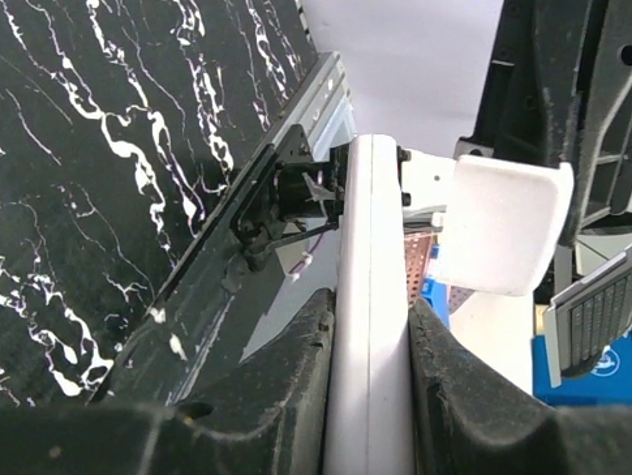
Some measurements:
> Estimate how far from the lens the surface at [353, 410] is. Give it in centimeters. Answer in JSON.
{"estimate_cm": 10.1}
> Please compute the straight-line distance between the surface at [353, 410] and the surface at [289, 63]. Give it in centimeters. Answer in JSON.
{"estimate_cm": 64.1}
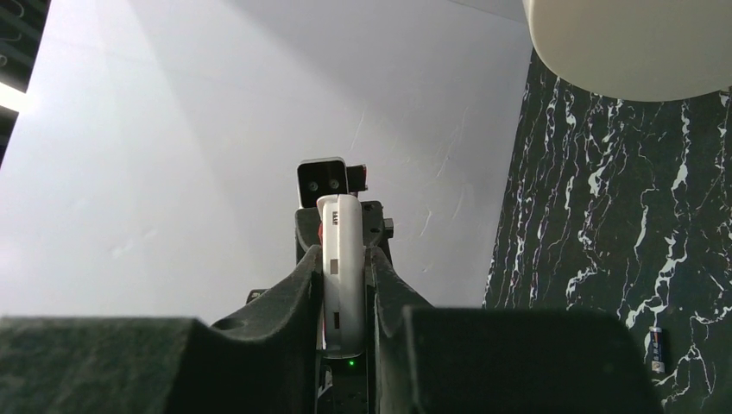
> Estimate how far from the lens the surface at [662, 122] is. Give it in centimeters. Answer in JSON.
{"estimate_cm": 43.0}
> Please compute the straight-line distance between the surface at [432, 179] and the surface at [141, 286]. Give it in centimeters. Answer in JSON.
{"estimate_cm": 60.0}
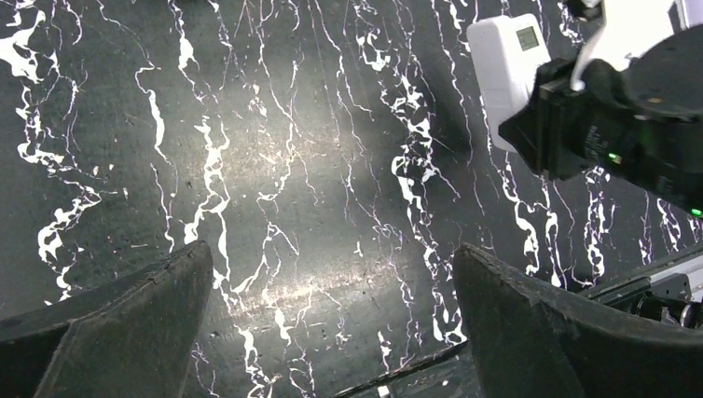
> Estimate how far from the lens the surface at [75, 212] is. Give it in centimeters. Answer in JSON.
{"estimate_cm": 31.5}
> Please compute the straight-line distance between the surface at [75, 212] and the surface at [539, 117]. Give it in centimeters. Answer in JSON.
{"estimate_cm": 37.7}
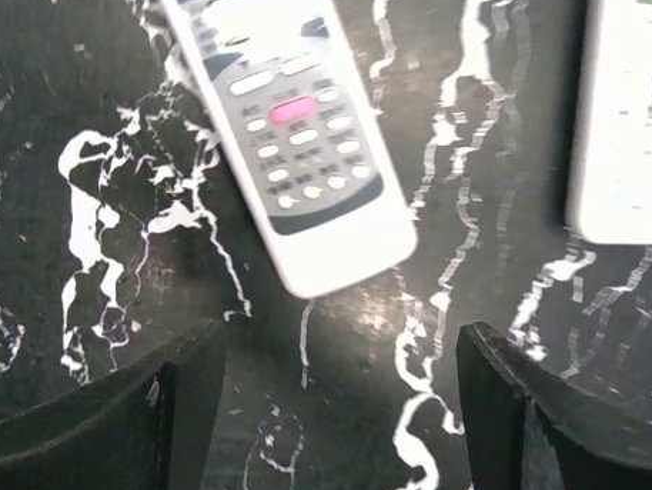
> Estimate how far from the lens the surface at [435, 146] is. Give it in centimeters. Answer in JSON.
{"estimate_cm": 24.5}
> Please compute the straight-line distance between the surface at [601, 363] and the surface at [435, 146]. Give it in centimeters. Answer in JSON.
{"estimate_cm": 13.0}
